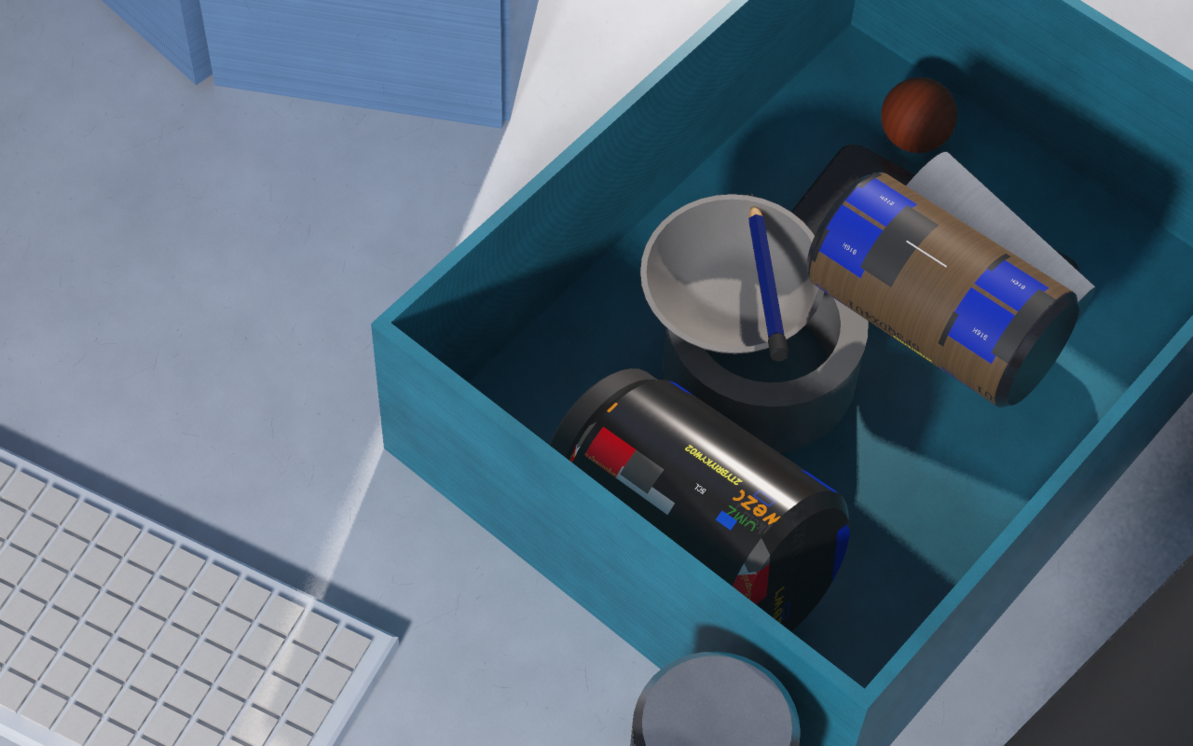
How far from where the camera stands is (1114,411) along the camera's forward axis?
1078 mm

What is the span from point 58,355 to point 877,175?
446mm

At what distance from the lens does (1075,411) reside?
3.986 ft

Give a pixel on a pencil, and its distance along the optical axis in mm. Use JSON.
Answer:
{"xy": [767, 286], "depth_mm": 1139}

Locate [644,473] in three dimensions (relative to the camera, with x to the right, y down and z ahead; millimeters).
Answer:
(23, 48, 1084)

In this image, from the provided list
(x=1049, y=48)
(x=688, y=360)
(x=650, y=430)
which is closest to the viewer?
(x=650, y=430)

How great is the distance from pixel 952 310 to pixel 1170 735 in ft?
1.313

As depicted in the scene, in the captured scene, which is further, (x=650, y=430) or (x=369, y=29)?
(x=369, y=29)

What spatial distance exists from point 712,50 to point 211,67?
0.303 metres

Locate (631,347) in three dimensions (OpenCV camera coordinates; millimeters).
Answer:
(19, -14, 1229)

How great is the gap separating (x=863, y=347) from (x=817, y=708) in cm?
22.2

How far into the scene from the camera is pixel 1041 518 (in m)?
1.065

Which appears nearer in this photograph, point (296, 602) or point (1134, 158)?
point (296, 602)

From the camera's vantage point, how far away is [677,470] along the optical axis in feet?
3.538

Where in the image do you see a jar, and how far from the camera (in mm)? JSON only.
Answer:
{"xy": [711, 490], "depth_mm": 1068}

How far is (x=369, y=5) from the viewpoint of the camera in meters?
1.236

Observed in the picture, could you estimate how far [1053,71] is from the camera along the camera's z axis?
4.120 ft

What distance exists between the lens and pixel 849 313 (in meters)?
1.186

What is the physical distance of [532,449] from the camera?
106.0 cm
